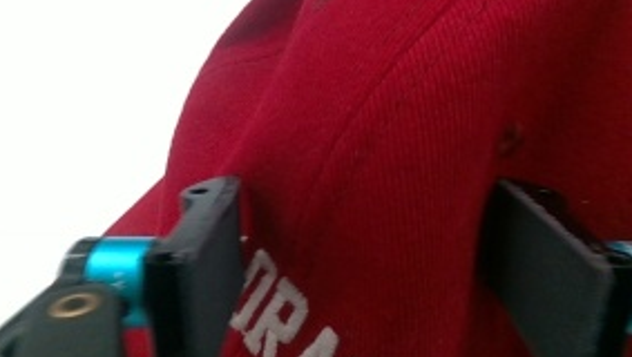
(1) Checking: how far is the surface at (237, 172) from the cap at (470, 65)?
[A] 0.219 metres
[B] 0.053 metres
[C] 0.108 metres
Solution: [B] 0.053 metres
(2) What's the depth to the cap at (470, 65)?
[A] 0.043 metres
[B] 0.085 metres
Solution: [B] 0.085 metres
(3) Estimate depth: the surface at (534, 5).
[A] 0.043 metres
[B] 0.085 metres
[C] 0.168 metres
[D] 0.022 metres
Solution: [B] 0.085 metres
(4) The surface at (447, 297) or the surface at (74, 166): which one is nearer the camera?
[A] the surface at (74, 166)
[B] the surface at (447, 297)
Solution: [B] the surface at (447, 297)
